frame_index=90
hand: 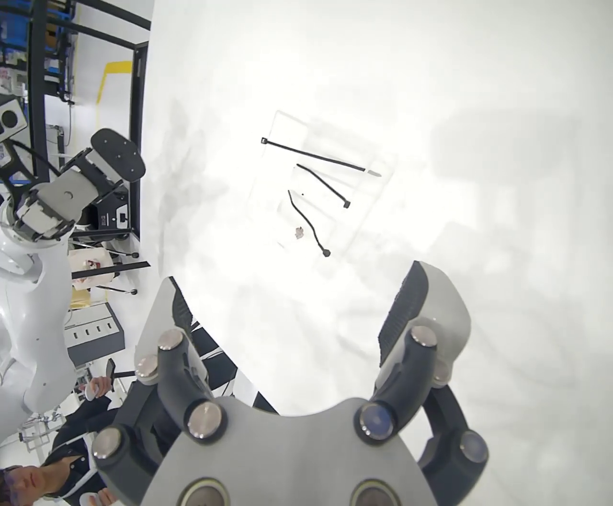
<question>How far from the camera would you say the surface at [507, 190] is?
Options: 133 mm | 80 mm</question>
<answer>133 mm</answer>
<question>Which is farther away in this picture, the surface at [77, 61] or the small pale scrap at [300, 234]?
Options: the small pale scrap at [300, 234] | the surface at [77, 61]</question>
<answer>the surface at [77, 61]</answer>
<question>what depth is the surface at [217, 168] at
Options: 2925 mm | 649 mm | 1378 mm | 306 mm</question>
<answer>306 mm</answer>
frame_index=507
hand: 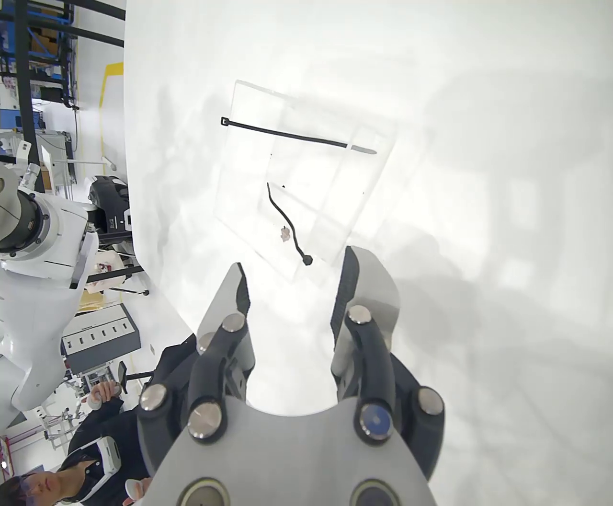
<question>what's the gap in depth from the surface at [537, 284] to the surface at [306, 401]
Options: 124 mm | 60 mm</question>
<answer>124 mm</answer>
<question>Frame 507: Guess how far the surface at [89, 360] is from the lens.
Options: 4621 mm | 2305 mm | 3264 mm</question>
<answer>2305 mm</answer>
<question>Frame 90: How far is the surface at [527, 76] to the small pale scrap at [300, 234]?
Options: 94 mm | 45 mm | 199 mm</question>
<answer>199 mm</answer>
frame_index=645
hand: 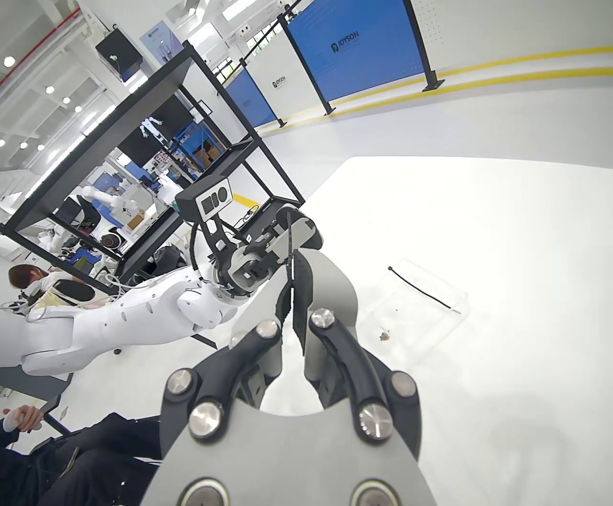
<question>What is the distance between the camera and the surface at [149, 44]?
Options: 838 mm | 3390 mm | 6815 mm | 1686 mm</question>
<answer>3390 mm</answer>
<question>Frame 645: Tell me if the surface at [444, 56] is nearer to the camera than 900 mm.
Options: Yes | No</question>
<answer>No</answer>
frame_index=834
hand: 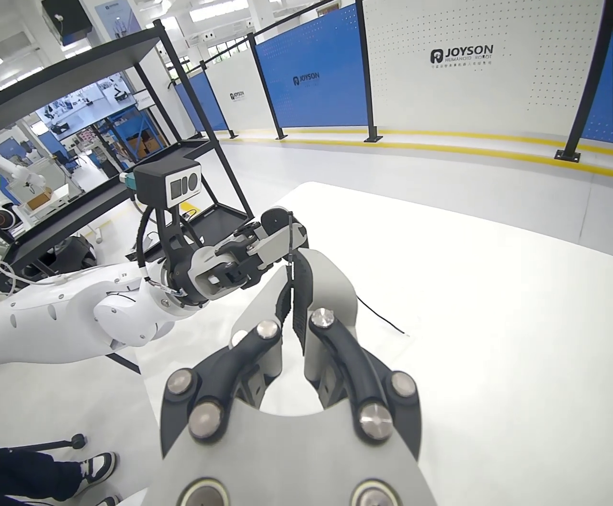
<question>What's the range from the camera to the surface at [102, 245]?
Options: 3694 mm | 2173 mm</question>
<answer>2173 mm</answer>
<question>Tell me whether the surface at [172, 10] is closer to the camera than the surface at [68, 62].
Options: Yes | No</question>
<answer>No</answer>
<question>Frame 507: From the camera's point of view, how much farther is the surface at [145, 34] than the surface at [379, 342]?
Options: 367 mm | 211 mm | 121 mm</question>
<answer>211 mm</answer>
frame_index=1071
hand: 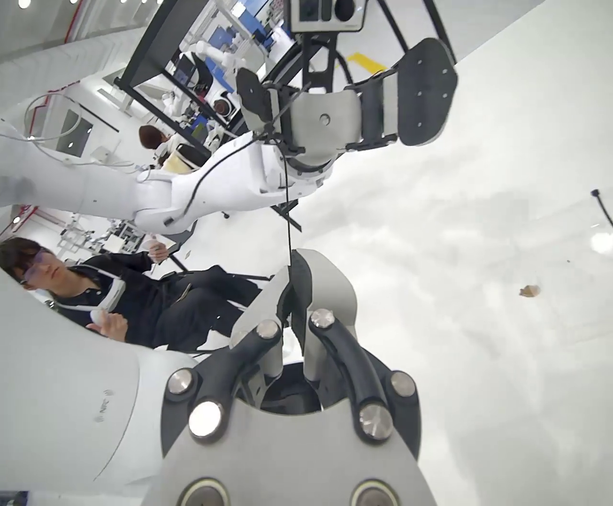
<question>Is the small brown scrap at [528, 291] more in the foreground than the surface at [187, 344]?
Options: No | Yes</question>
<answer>Yes</answer>
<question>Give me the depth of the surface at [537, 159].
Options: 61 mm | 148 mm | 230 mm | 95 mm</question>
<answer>230 mm</answer>
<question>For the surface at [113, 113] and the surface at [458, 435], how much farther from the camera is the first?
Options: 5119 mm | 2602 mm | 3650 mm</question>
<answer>3650 mm</answer>
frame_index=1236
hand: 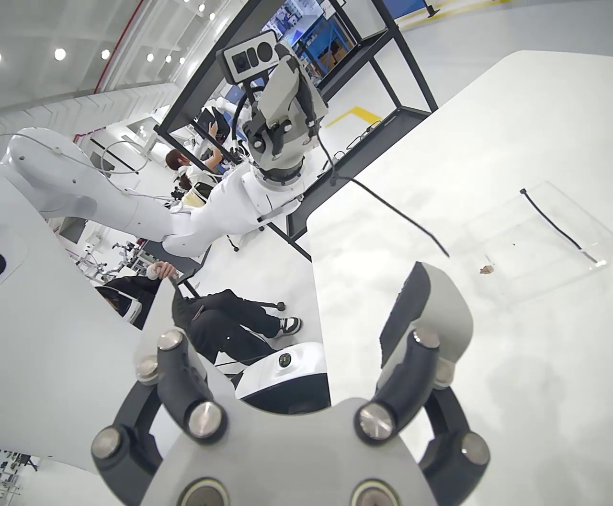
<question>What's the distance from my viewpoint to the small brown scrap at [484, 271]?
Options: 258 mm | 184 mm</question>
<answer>258 mm</answer>
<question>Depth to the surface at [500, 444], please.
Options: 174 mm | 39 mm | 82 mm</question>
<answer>174 mm</answer>
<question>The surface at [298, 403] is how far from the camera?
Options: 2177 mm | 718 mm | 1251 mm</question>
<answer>718 mm</answer>
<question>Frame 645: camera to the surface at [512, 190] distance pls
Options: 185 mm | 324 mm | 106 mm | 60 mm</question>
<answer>324 mm</answer>
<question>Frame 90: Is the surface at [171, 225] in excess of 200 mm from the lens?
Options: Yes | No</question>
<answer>Yes</answer>
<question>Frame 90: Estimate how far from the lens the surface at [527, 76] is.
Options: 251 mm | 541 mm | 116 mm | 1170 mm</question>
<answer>116 mm</answer>
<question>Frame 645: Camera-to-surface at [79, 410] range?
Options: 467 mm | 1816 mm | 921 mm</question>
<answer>1816 mm</answer>
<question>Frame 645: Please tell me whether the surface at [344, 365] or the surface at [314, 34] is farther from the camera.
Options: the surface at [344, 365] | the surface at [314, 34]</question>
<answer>the surface at [314, 34]</answer>
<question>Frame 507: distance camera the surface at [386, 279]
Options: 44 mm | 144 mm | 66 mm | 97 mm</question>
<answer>97 mm</answer>
